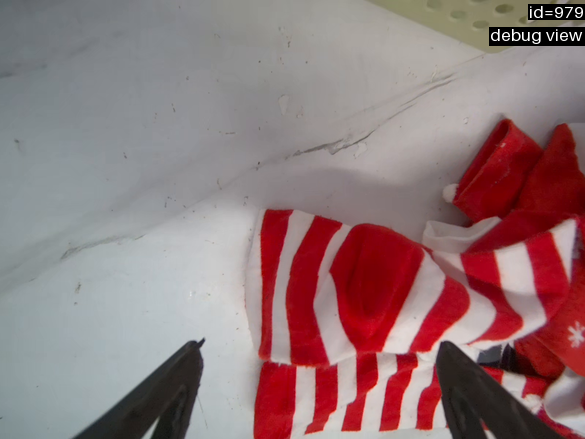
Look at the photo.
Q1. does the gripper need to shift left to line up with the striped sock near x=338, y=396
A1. no

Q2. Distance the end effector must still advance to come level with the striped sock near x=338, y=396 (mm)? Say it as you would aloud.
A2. forty millimetres

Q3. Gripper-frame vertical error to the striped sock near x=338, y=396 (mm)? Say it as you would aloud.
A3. down ninety-seven millimetres

